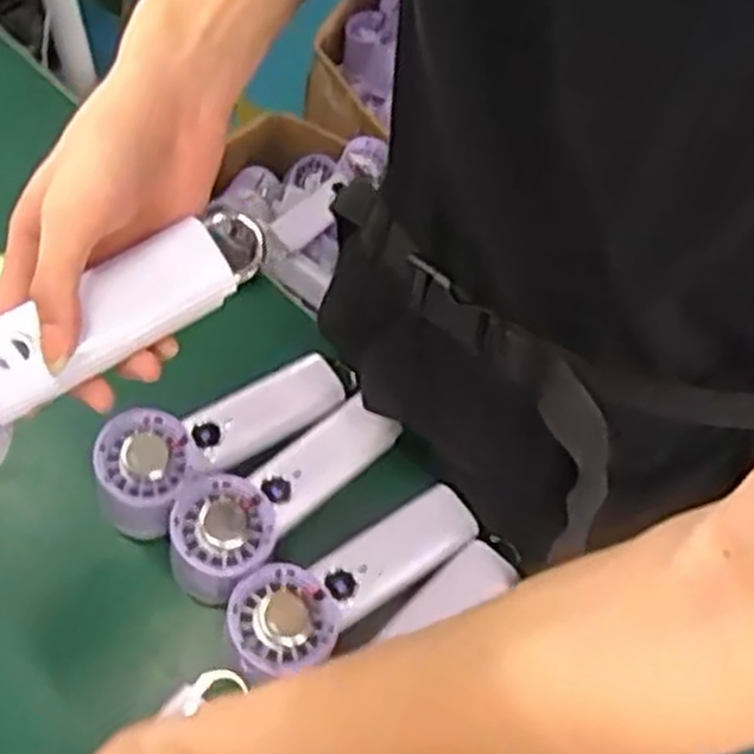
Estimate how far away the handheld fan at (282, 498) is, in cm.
59.6
